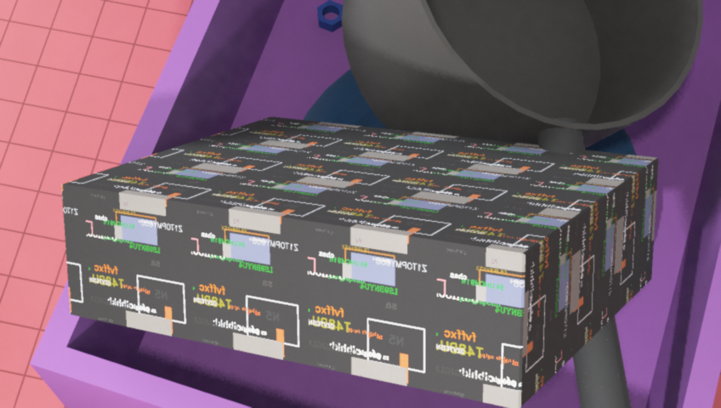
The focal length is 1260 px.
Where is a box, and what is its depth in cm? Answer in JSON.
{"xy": [368, 251], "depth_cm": 48.4}
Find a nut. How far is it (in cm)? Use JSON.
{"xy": [326, 9], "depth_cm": 78.6}
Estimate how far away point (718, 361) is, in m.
0.577
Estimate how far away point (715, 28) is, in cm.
78.6
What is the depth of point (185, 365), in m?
0.698
